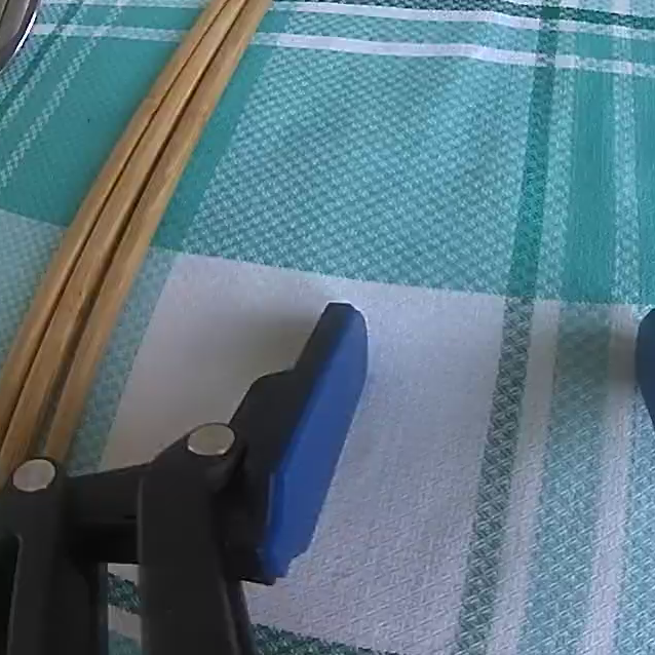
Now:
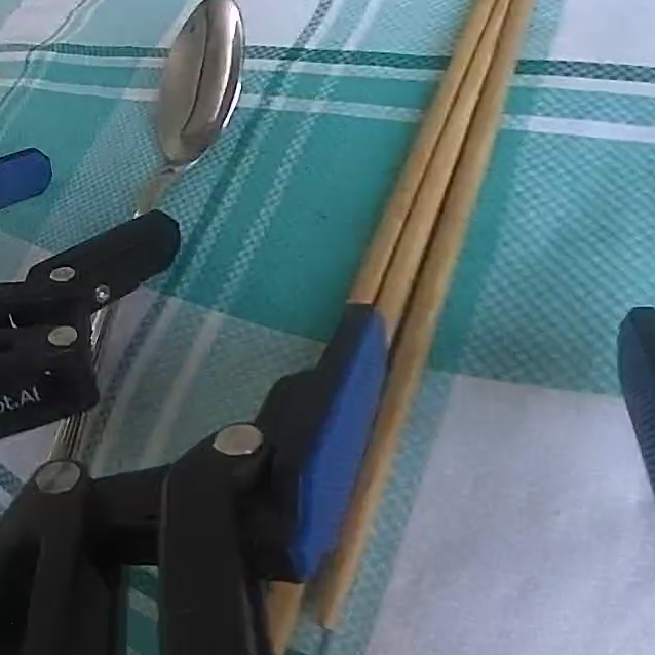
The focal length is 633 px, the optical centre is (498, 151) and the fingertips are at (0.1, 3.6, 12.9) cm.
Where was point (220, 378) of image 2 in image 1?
out of view
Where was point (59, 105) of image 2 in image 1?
out of view
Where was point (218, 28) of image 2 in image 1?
out of view
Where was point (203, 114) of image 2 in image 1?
[3, 37]
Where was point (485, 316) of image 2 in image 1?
[211, 200]
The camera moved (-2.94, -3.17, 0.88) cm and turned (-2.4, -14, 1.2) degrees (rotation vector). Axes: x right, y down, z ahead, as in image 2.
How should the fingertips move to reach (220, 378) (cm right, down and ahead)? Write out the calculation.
Same point in image 1: out of view, so can't triangulate
Depth by eye ≈ 14.3 cm
Right of the camera ≈ -7.1 cm
Down from the camera ≈ 5.8 cm
Offset = (right, down, depth) - fingertips = (-7.1, 5.8, 14.3) - (0.1, 3.6, 12.9) = (-7.2, 2.2, 1.4) cm
Between the fingers? no
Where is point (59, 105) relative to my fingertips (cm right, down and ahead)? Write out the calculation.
Same point in image 1: out of view, so can't triangulate
Depth by eye ≈ 22.9 cm
Right of the camera ≈ -19.3 cm
Down from the camera ≈ -2.1 cm
Offset = (right, down, depth) - fingertips = (-19.3, -2.1, 22.9) - (0.1, 3.6, 12.9) = (-19.4, -5.7, 10.0) cm
Between the fingers? no
